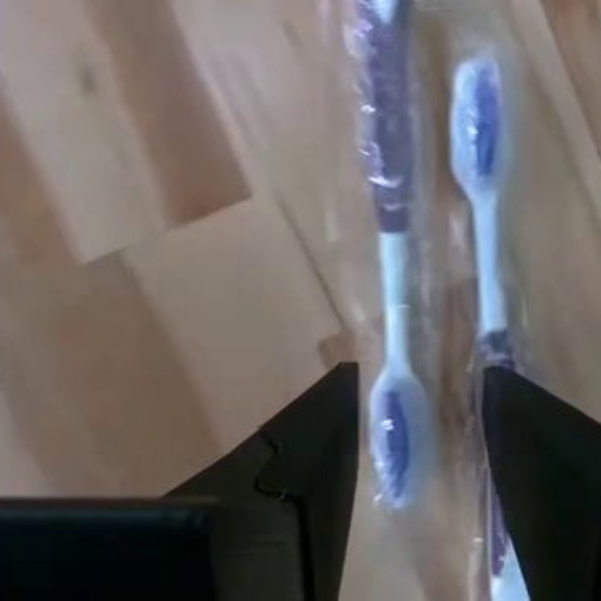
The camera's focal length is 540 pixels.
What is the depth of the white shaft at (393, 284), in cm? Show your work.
Actual span ≈ 3.5 cm
Edge pixels: (392, 234), (395, 366)
Span in the image = √((395 - 392)² + (366 - 234)²) = 132 px
Distance from the camera = focal length × actual span / span in the image = 540 × 3.5 / 132 = 14.3 cm
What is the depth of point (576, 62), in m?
0.15
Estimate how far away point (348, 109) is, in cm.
14.5
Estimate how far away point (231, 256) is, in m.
0.14
